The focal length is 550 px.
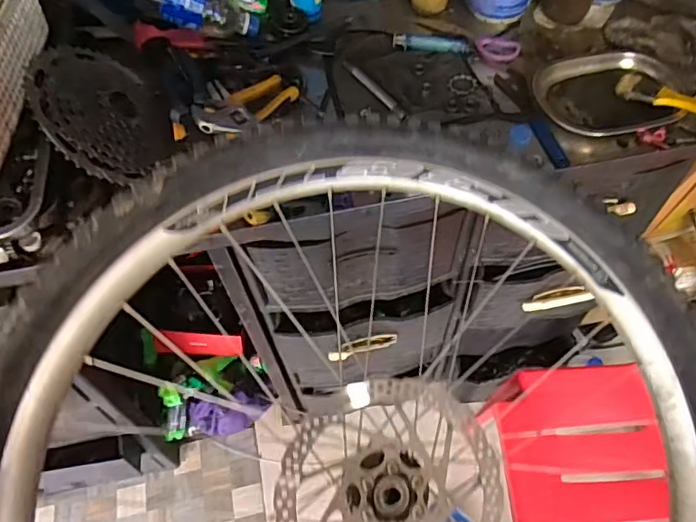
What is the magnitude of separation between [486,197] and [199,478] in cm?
109.1

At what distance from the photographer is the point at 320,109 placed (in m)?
0.765

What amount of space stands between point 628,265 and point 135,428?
3.429ft

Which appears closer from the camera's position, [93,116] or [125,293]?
[125,293]

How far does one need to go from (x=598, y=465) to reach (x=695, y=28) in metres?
0.742

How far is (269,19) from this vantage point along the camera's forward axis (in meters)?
0.822

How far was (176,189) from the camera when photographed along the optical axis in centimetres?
49.1

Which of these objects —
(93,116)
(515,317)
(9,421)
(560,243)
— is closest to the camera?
(9,421)

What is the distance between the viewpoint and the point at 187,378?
1.258m

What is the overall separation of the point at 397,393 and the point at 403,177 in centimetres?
69.9

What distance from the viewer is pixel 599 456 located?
947mm

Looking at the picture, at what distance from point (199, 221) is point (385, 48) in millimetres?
453

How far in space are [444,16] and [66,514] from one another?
1335 mm

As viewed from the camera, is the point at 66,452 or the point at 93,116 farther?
the point at 66,452

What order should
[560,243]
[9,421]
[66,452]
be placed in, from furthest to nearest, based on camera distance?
[66,452], [560,243], [9,421]

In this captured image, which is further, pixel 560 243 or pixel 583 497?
pixel 583 497

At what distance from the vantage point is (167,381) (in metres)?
1.239

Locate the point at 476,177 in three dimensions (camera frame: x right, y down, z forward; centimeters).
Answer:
(12.6, -8.2, 53.3)

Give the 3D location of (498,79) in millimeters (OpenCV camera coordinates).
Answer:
(221, -266, 791)

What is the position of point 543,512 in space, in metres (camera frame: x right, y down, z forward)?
(0.323, 0.413, 0.883)

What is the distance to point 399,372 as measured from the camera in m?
1.136

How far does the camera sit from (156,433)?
1256 mm

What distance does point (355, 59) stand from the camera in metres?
0.803
